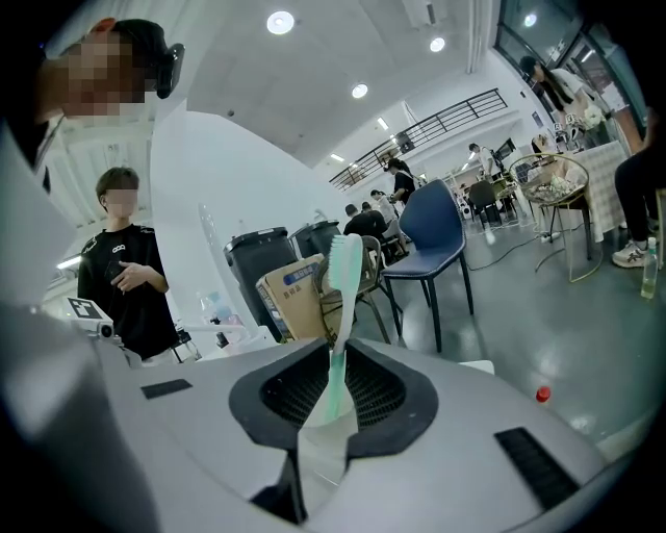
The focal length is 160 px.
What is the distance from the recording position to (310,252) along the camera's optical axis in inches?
68.79

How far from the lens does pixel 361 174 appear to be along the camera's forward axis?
219.77 inches

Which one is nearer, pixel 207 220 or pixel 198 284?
pixel 207 220

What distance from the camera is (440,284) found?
4.249 ft

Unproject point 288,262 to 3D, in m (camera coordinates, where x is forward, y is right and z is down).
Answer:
(1.280, -0.386, 0.003)

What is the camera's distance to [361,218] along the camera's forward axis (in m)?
2.592

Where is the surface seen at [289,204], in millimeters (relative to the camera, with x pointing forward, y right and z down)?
(2193, -667, -857)

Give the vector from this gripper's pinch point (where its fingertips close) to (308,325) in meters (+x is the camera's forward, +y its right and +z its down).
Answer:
(0.879, -0.167, 0.362)

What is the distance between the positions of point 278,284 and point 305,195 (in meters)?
2.210

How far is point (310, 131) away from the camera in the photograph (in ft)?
15.219

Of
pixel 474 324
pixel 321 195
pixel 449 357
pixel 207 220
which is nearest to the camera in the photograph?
pixel 207 220

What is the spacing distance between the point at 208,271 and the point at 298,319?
0.589 meters

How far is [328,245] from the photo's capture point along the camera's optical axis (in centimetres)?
181.7

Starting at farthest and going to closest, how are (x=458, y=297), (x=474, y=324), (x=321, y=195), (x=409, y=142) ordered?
(x=409, y=142), (x=321, y=195), (x=458, y=297), (x=474, y=324)

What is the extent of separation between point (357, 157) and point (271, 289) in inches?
259.82

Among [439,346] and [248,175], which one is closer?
[439,346]

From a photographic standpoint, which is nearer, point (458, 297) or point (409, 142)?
point (458, 297)

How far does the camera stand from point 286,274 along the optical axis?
1.010 m

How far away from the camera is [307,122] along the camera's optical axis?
4261mm

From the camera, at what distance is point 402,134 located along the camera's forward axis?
4.337 meters

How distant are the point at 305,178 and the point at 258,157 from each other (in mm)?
1062

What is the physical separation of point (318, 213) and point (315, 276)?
76.97 inches

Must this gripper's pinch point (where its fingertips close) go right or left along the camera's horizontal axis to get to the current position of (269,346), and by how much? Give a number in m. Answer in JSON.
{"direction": "left", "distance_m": 0.081}

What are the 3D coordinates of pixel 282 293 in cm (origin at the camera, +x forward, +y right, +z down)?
(93.7, -32.5, 19.0)

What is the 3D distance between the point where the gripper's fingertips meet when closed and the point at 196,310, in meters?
0.840

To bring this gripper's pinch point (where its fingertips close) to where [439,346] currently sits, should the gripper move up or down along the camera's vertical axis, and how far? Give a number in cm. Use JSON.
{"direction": "down", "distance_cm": 36.1}

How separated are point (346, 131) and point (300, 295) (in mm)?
6454
